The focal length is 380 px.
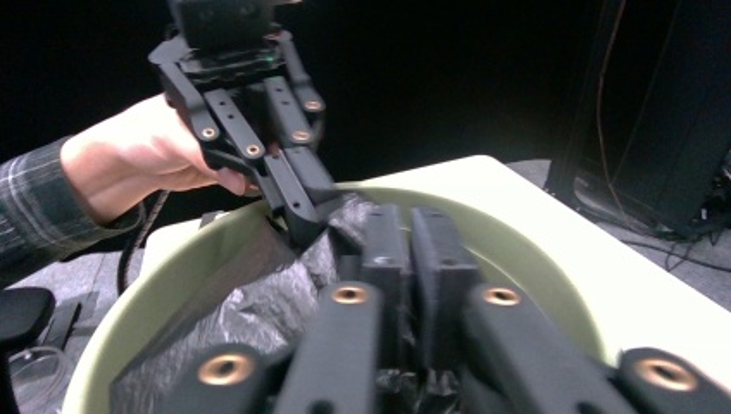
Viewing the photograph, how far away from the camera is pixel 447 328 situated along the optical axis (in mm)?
77

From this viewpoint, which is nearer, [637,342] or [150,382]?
[150,382]

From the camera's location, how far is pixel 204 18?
0.617 ft

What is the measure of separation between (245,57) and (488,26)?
49.55 inches

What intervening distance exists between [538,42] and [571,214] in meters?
1.043

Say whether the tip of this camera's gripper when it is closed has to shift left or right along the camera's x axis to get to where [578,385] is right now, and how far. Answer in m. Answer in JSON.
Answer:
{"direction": "right", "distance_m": 0.019}

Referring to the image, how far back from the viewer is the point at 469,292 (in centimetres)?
7.3

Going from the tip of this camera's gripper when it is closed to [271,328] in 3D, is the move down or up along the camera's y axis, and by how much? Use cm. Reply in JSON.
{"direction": "down", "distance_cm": 2.7}

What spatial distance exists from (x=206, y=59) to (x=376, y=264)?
0.564 feet

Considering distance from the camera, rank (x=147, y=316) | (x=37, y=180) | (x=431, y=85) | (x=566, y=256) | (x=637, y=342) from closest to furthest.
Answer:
1. (x=147, y=316)
2. (x=37, y=180)
3. (x=637, y=342)
4. (x=566, y=256)
5. (x=431, y=85)

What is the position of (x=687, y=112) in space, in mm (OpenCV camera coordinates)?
(1063, -309, 1227)

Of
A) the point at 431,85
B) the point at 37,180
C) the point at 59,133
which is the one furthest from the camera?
the point at 431,85

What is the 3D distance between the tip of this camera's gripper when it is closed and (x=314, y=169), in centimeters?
6.8

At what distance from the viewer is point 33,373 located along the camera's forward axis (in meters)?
1.144

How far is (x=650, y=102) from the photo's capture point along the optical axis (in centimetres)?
128.6

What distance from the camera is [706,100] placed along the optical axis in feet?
3.876

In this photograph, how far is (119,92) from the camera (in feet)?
3.324

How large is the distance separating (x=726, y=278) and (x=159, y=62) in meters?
1.779

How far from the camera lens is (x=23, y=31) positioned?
894mm

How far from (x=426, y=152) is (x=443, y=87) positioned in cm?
24.6

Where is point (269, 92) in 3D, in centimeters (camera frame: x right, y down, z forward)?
(-5.0, -6.0, 19.5)

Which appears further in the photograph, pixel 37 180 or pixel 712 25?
pixel 712 25

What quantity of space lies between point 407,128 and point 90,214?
1.152m

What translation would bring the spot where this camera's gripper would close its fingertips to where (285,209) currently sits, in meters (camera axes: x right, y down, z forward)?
(-0.043, -0.005, 0.049)

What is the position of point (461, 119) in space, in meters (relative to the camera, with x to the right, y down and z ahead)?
(0.359, -0.324, 1.399)

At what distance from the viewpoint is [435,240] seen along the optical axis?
0.281 feet

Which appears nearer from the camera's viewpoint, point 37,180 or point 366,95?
point 37,180
